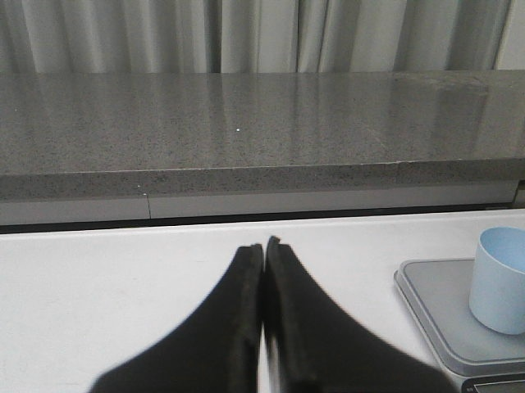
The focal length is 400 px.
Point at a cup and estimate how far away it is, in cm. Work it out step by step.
Pixel: (496, 300)
Opposite edges: (497, 227), (497, 331)
Size in pixels = 331 - 227 = 104 px
True size ≈ 10.0 cm
Distance from the camera = focal length × true size / size in pixels = 400 × 10.0 / 104 = 38.5 cm
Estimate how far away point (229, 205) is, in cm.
61.4
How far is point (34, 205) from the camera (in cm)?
57.8
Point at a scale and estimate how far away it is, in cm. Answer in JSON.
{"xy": [481, 359], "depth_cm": 36.6}
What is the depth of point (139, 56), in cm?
111.3
